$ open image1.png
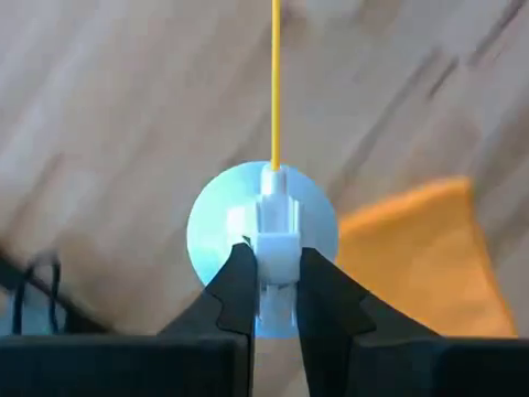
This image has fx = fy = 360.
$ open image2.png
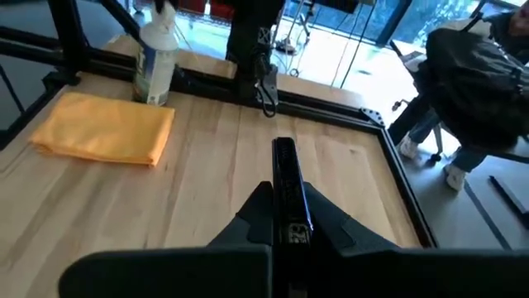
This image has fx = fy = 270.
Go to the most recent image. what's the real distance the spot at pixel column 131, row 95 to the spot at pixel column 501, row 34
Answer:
151.6 cm
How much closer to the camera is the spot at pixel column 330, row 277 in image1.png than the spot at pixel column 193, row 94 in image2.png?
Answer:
53.9 cm
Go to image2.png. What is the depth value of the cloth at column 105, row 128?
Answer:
47.5 cm
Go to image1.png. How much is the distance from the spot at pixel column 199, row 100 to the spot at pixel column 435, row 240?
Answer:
25.2 cm
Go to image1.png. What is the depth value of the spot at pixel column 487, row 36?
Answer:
35.3 cm
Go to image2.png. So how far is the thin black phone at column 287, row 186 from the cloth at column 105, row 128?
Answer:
48.2 cm
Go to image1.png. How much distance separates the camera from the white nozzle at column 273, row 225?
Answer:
11.3 cm
